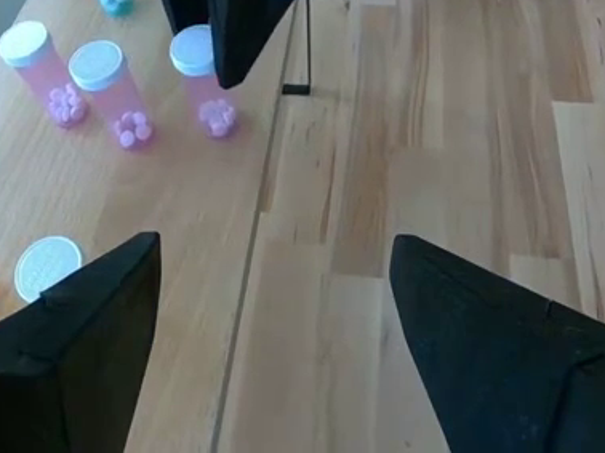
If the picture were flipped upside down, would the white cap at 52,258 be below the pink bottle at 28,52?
No
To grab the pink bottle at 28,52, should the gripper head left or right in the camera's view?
Left
